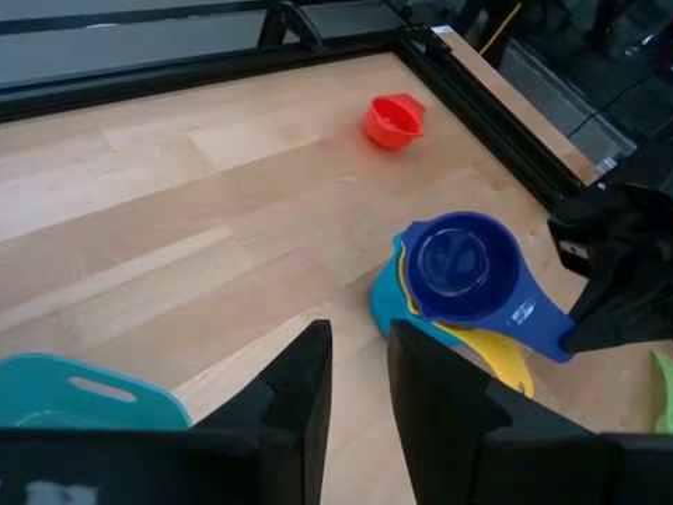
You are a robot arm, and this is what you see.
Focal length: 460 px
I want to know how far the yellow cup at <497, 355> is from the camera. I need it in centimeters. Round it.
32 centimeters.
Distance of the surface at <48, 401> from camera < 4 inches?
No.
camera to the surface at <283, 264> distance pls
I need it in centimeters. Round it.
36 centimeters.
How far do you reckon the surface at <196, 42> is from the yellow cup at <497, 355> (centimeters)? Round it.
198 centimeters.
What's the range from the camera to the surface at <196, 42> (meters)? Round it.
1.90 meters.
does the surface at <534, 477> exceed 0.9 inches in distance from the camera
Yes.
